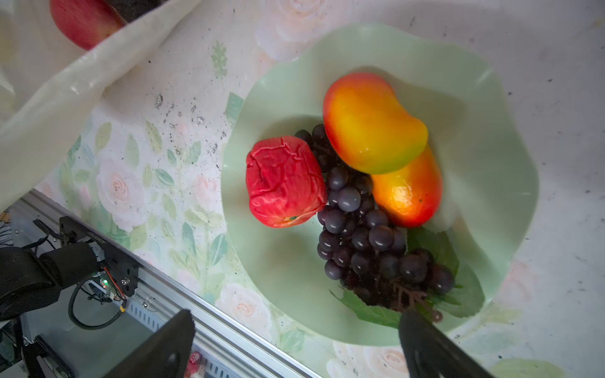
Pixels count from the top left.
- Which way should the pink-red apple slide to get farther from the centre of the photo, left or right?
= left
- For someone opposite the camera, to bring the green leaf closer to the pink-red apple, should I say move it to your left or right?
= right
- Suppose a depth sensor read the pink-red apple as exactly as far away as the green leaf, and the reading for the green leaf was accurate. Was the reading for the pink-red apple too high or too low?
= too low
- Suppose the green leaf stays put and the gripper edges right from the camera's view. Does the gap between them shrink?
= yes
